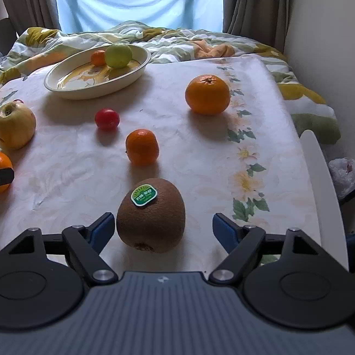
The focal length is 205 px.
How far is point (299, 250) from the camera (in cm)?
7.2
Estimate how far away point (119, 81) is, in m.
0.264
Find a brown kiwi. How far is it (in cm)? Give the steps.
Location: (151, 215)
Edges: (118, 209), (185, 219)
Size in the image = √((185 - 118)² + (219 - 209)²) = 68 px
Actual size ≈ 4.1 cm
Depth = focal length · actual size / size in the image = 205 · 4.1 / 68 = 12.4 cm
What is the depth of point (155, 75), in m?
0.325
